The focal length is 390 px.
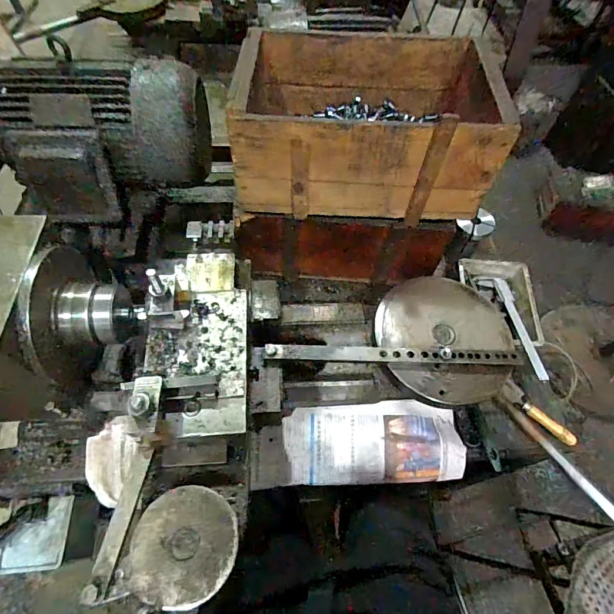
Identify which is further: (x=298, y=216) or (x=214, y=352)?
(x=298, y=216)

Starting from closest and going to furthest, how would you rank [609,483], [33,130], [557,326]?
[33,130]
[609,483]
[557,326]

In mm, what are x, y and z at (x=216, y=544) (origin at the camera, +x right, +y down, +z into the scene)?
(-85, 225, 371)

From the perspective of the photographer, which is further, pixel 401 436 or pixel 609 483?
pixel 609 483

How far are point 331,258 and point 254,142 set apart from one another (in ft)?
0.94

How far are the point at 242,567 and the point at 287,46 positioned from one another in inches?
29.45

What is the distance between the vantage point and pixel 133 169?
604 mm

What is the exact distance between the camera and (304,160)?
510 millimetres

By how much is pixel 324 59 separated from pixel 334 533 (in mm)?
721

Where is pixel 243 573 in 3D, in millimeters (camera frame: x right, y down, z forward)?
(-84, 351, 517)

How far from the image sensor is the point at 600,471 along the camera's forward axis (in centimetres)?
133.2

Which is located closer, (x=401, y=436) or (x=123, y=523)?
(x=123, y=523)

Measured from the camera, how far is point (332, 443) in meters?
0.57

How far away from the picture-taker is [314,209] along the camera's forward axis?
57.7 cm

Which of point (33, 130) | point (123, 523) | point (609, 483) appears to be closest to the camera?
point (123, 523)

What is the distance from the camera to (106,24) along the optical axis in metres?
1.17

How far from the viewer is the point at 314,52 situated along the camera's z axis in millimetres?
610

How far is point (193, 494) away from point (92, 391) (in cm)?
20.1

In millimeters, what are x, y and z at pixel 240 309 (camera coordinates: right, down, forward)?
(-81, 3, 478)

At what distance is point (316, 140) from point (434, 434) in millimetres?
445

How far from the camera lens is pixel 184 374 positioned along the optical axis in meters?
0.43

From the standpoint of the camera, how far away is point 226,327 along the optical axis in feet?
1.52

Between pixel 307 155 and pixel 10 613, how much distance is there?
1371 millimetres
